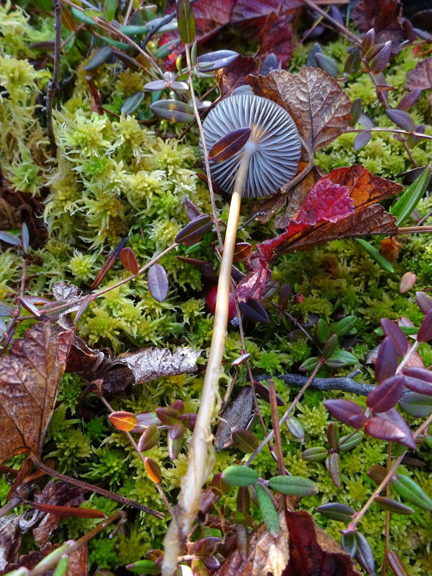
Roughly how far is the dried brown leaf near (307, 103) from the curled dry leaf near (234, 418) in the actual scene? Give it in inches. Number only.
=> 3.3
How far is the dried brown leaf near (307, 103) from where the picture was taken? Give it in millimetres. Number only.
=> 133
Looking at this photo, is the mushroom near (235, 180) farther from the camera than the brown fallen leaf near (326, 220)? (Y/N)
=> Y.
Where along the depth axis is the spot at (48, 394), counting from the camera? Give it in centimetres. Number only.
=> 10.4
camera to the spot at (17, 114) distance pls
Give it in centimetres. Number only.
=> 13.6
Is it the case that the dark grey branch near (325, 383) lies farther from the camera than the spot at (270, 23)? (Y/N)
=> N.
